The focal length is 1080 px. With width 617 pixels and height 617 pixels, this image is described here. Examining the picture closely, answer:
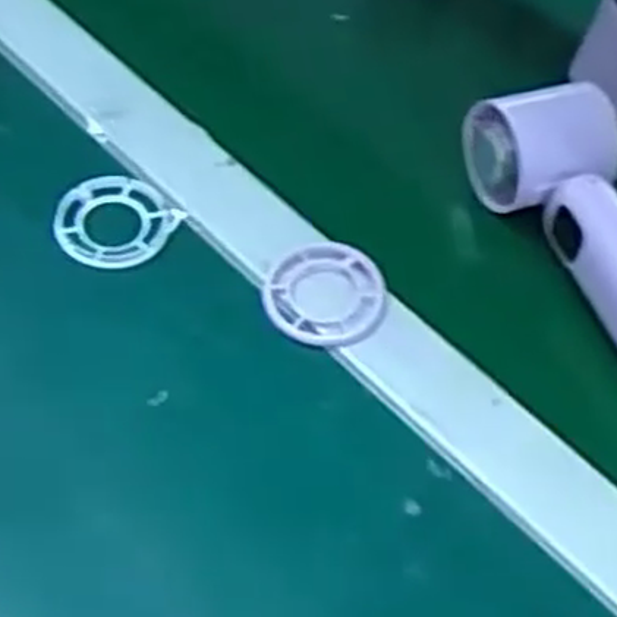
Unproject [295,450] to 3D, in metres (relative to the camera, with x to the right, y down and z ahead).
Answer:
(-0.006, 0.058, 0.442)

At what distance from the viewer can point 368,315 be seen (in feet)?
1.580

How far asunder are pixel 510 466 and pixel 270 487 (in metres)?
0.099

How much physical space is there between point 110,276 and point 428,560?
188 mm

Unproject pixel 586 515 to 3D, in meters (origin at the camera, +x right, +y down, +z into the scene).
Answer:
(0.109, 0.081, 0.437)

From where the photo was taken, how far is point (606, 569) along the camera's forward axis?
42.5 cm

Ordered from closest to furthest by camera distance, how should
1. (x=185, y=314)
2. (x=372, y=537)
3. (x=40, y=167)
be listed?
1. (x=372, y=537)
2. (x=185, y=314)
3. (x=40, y=167)

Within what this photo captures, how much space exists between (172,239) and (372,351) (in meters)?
0.111

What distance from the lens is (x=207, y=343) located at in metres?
0.472

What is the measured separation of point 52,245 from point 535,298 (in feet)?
0.762

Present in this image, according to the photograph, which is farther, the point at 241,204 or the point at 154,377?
the point at 241,204

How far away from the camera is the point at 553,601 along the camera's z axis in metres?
0.415

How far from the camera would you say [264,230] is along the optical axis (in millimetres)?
510

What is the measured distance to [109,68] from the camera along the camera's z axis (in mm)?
564

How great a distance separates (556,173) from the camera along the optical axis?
0.508 m

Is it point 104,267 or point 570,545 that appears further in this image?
point 104,267

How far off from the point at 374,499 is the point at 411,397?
1.91 inches

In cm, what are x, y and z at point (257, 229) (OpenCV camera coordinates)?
(-2.5, -3.8, 51.0)

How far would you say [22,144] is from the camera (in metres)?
0.542

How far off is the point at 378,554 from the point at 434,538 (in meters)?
0.024

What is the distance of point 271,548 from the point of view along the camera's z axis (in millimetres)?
414

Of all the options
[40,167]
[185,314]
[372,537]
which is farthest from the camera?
[40,167]
